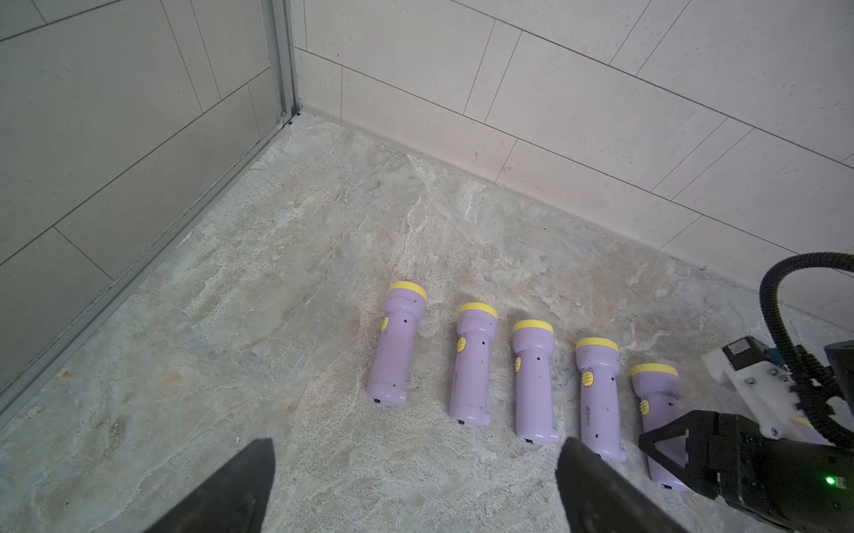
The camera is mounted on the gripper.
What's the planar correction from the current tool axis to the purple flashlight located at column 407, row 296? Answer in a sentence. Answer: The in-plane displacement from the gripper axis to the purple flashlight located at column 407, row 296 amounts to 8 millimetres to the left and 72 millimetres down.
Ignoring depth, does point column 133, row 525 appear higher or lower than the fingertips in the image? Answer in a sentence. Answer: In the image, point column 133, row 525 appears lower than the fingertips.
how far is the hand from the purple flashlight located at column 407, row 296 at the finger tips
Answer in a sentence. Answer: The separation between the fingertips and the purple flashlight located at column 407, row 296 measures 227 millimetres.
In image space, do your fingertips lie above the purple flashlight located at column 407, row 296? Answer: No.
